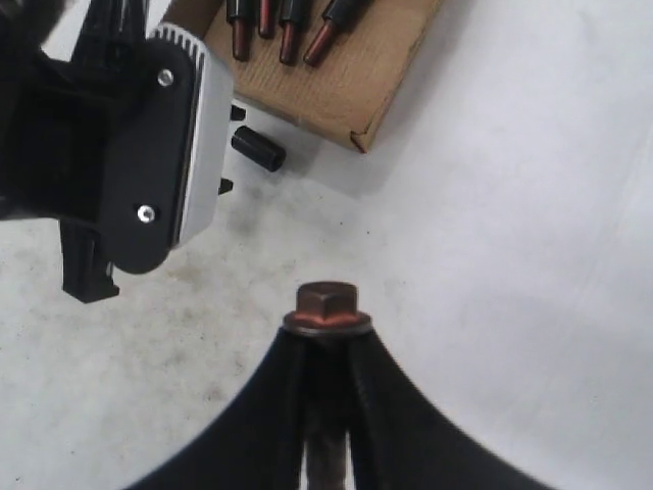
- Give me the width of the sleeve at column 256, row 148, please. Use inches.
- 0.7 in.
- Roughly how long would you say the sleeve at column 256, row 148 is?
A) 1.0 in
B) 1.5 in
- B
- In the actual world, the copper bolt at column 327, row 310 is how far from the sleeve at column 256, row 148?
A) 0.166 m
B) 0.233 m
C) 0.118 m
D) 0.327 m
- B
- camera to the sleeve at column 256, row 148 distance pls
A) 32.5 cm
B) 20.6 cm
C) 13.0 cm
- A
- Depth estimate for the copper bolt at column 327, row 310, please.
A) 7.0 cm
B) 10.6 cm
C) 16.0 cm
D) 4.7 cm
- B
